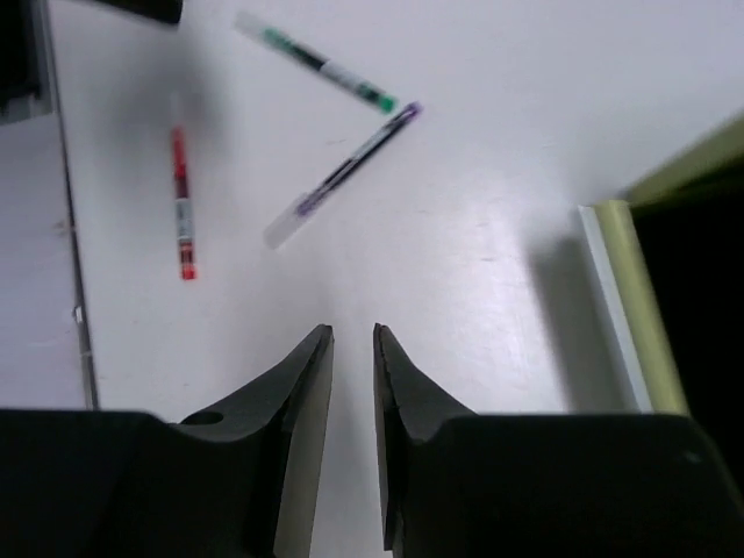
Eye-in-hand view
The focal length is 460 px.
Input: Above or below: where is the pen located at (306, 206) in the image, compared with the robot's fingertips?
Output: Above.
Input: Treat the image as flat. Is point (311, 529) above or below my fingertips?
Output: Below.
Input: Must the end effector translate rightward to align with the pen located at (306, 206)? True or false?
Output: False.
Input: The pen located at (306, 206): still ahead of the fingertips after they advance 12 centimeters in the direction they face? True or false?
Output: True.
